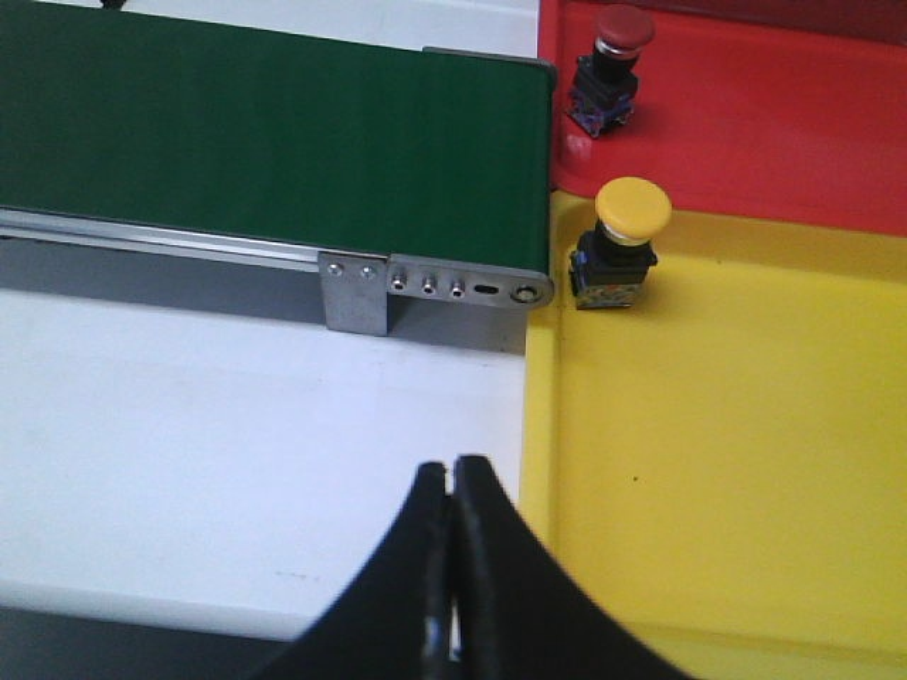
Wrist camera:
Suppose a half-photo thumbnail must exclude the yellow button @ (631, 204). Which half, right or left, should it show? left
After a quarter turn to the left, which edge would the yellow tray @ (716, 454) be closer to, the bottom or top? top
